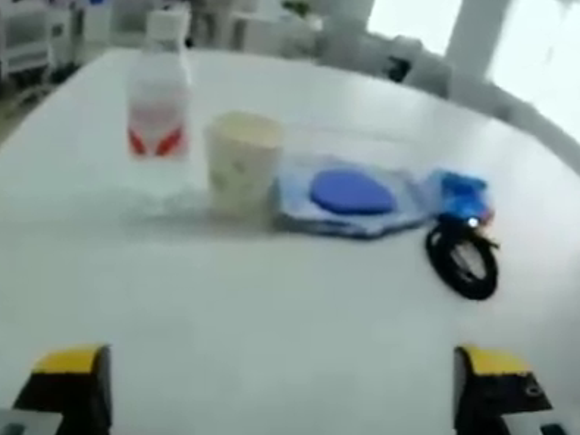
If columns are counted from the image's left edge, is the blue disc at pixel column 342, row 191's column number minus the paper cup at pixel column 244, row 141's negative or positive?
Positive

If I tell you to grab whichever is farther left in the image, which do you take, the blue disc at pixel column 342, row 191 or the paper cup at pixel column 244, row 141?
The paper cup

